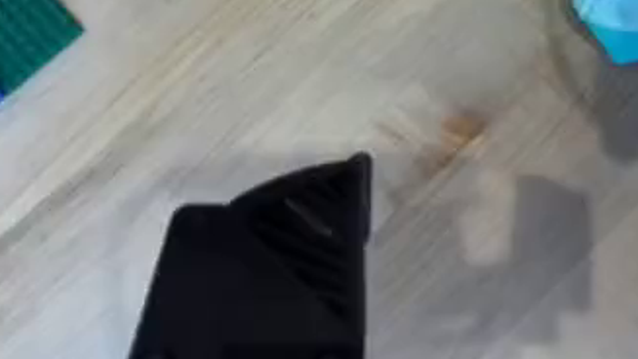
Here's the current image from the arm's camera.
> distance camera the surface at column 73, row 270
16 inches.
> is the camera less than 7 inches away from the surface at column 570, row 0
Return a boolean.
False
> is the surface at column 496, row 137 further away than 8 inches from cam
Return a boolean.
True
> Please tell me the depth of the surface at column 519, row 221 as seen from the camera.
16 inches.
> Estimate depth: the surface at column 564, row 336.
16 inches.
> How far does the camera sit from the surface at column 514, row 153?
16 inches.
